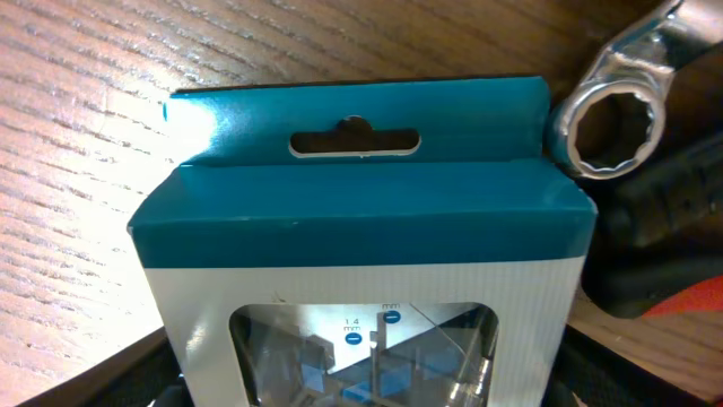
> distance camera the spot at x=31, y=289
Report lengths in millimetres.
93
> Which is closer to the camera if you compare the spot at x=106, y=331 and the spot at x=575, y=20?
spot at x=575, y=20
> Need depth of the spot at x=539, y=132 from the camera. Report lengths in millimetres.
70
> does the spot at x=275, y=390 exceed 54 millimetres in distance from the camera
Yes
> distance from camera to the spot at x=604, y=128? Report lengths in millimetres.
73
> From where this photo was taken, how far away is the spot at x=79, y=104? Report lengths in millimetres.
73
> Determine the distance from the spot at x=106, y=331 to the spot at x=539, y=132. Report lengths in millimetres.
117
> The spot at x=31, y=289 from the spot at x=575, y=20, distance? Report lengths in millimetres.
138
